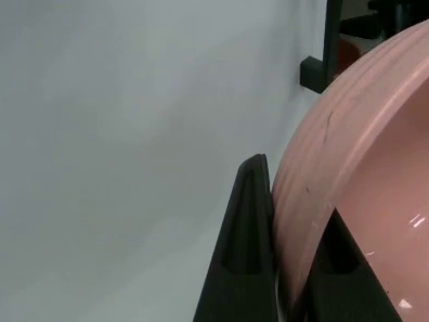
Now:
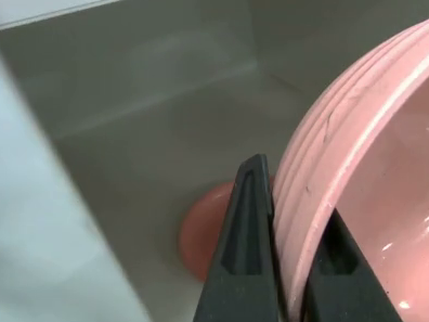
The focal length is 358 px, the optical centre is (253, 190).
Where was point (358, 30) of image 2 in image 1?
out of view
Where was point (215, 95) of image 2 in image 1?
out of view
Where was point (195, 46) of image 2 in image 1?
out of view
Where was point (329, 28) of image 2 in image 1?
out of view
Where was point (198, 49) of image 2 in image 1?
out of view
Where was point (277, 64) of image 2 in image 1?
out of view
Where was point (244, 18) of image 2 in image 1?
out of view
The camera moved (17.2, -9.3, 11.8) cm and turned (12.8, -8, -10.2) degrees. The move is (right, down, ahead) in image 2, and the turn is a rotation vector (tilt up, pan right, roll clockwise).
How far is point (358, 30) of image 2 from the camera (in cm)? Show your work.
Same point in image 1: out of view, so can't triangulate
Depth ≈ 42.7 cm
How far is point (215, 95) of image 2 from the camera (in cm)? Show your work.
Same point in image 1: out of view, so can't triangulate
Depth ≈ 63.1 cm
